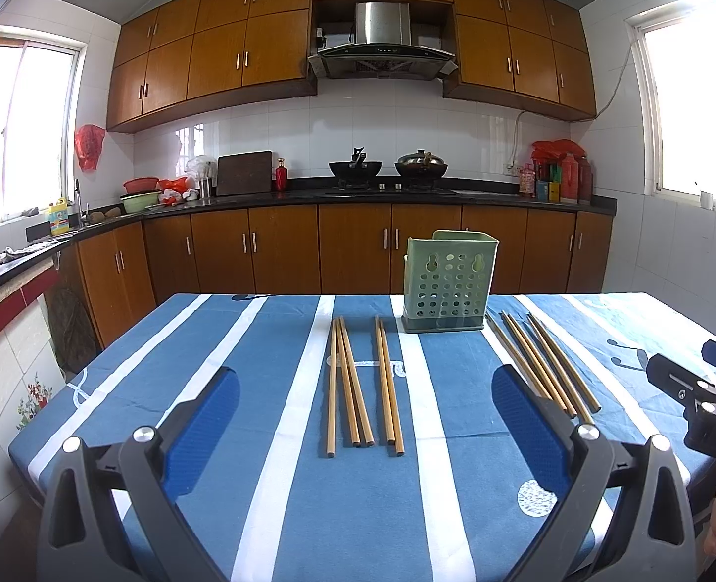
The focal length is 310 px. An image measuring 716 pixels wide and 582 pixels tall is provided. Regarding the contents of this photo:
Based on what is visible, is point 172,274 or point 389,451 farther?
point 172,274

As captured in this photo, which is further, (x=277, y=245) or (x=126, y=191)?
(x=126, y=191)

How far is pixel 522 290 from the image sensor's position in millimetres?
1628

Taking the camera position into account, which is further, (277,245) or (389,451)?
(277,245)

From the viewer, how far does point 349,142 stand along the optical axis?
6.108 ft

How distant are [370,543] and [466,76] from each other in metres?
1.978

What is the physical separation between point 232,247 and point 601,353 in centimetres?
163.0

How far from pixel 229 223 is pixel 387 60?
4.251ft

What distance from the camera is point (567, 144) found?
163.6 centimetres

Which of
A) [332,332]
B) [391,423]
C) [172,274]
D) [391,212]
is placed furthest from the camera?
[172,274]

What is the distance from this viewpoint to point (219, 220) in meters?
1.494

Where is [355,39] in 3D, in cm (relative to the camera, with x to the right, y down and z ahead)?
(-3.0, -152.3, 138.2)

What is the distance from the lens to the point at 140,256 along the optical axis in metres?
1.495

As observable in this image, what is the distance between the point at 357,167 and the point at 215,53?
123.1 cm

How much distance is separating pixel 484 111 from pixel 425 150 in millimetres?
563

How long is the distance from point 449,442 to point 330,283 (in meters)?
1.410

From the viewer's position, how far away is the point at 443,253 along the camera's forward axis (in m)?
0.393

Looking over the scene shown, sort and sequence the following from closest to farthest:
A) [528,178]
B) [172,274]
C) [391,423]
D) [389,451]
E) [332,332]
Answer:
[389,451]
[391,423]
[332,332]
[172,274]
[528,178]

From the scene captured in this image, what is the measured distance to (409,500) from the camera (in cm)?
18.7

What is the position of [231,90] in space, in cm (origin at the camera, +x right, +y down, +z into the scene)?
(-77.0, -119.5, 141.9)

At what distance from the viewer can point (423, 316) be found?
0.433 m

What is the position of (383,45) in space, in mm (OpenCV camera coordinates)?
(126, -1318, 1241)

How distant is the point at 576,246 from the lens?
1513mm
